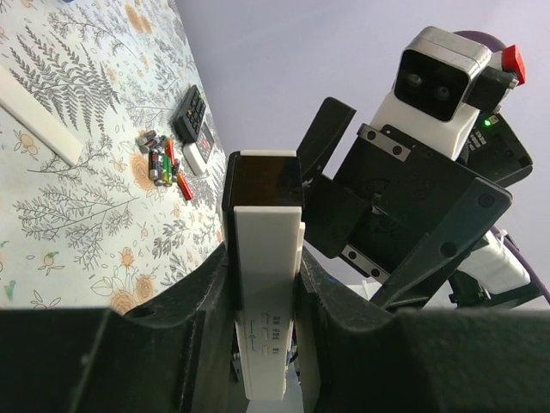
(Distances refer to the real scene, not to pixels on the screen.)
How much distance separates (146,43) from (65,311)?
1.904 feet

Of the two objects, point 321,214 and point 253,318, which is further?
point 321,214

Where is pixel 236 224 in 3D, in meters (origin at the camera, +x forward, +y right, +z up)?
(0.094, -0.009, -0.004)

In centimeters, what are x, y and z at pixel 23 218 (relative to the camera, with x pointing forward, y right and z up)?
(23.4, -17.2, -0.6)

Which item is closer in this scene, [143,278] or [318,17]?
[143,278]

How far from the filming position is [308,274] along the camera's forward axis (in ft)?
0.339

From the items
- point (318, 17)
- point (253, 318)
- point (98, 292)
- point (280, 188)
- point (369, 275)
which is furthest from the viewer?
point (318, 17)

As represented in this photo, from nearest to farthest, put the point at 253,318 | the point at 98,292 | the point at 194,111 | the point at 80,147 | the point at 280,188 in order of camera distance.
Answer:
1. the point at 280,188
2. the point at 253,318
3. the point at 98,292
4. the point at 80,147
5. the point at 194,111

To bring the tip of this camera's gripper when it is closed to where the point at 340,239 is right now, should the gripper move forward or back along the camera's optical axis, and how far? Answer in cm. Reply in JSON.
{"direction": "forward", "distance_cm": 8.9}

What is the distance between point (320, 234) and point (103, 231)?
0.201m

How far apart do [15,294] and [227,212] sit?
201mm

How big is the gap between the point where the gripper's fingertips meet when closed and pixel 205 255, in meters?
0.377

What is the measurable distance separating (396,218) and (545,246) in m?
0.733

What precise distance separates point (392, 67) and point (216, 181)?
0.447 m

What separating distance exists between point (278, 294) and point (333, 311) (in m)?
0.044

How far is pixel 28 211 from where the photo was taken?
0.785ft

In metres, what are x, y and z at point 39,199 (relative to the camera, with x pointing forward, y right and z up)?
(0.251, -0.173, 0.008)

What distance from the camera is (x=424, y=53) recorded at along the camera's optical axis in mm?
183

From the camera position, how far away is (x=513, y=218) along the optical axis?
0.727 metres

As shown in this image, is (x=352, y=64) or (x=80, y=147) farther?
(x=352, y=64)

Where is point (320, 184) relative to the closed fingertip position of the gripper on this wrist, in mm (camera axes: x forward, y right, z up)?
(93, 39, 36)

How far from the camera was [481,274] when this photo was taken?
1.342ft

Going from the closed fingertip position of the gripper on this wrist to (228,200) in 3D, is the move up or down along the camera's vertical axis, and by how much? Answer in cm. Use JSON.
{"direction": "up", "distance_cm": 2.1}

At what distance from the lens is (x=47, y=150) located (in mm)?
271

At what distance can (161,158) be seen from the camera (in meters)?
0.443

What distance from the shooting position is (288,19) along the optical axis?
2.428ft

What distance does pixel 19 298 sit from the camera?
215 millimetres
